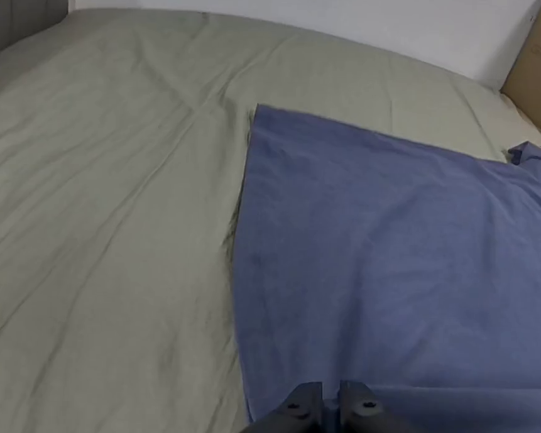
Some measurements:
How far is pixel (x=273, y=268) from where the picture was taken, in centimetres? Estimated at 28.9cm.
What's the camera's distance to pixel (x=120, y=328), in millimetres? Estimated at 232mm.
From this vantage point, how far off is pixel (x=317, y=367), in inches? Its depth is about 8.8in.
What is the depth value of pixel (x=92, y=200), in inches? Roughly 12.5in.
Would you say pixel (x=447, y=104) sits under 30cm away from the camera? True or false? False
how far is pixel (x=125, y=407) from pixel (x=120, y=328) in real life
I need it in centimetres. 5.8cm
